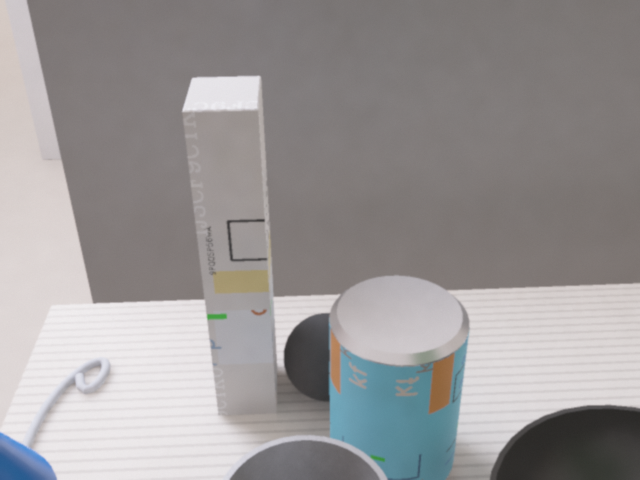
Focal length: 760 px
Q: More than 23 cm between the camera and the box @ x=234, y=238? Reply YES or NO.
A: YES
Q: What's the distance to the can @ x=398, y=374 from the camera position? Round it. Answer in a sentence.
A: Relative to the camera, the can @ x=398, y=374 sits at a depth of 37 cm.
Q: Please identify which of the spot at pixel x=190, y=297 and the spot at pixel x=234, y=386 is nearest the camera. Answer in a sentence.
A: Of the spot at pixel x=190, y=297 and the spot at pixel x=234, y=386, the camera is closer to the spot at pixel x=234, y=386.
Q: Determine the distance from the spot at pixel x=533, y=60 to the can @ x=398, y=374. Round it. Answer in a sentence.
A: The real-world distance between the spot at pixel x=533, y=60 and the can @ x=398, y=374 is approximately 37 cm.
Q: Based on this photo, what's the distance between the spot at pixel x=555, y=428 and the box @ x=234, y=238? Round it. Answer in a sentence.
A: The distance from the spot at pixel x=555, y=428 to the box @ x=234, y=238 is 21 cm.
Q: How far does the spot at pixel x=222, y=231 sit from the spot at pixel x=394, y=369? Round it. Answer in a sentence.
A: The distance of the spot at pixel x=394, y=369 from the spot at pixel x=222, y=231 is about 12 cm.
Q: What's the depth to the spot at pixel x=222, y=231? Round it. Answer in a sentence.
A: The estimated depth of the spot at pixel x=222, y=231 from the camera is 41 cm.
